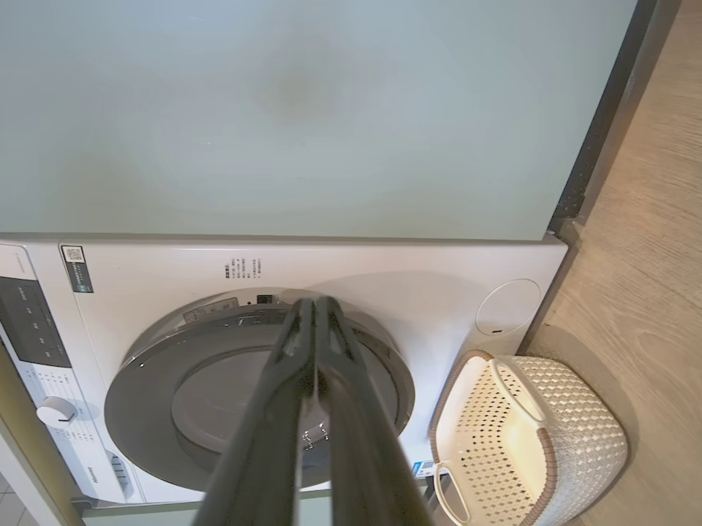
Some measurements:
Along the camera's viewing axis, point (154, 61) is 31 cm out.
The depth of point (169, 191) is 37 cm.
Looking through the camera, point (373, 79) is about 37 cm away.
The distance between the lens and point (480, 310) is 58 cm.
The estimated depth of point (259, 136) from the camera is 37 cm.
Comparing how far point (628, 489) and point (449, 376) are from the camera, the farther is point (449, 376).
The straight-line distance between point (480, 310) and point (259, 136) is 42 cm.
From point (169, 191) to point (373, 79) it is 25 cm.
